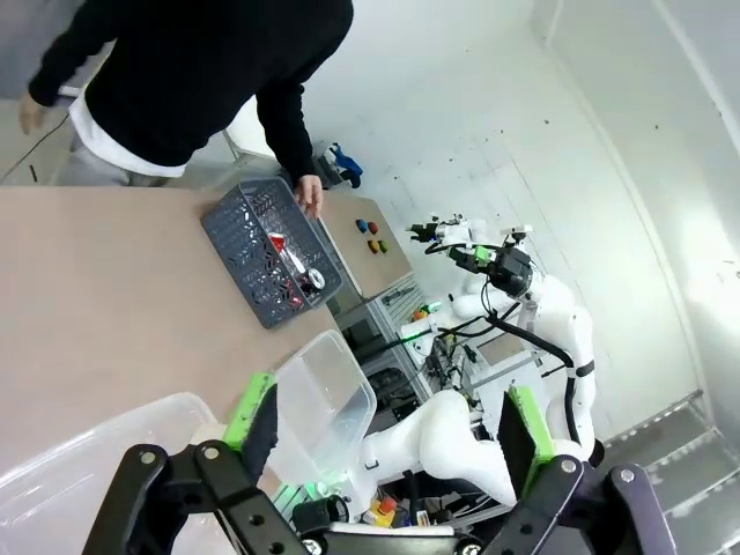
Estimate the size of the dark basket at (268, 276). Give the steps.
Actual size ≈ 27.5 cm
Opposite edges: (234, 187), (305, 309)
Apparent size = √((305 - 234)² + (309 - 187)²) = 141 px
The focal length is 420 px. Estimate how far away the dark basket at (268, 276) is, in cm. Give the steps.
Depth = focal length × actual size / apparent size = 420 × 27.5 / 141 = 81.9 cm
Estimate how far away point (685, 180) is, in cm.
209.8
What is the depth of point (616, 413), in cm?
304.7
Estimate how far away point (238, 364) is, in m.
0.730
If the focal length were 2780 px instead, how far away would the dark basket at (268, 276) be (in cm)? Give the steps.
Depth = focal length × actual size / apparent size = 2780 × 27.5 / 141 = 542.2 cm
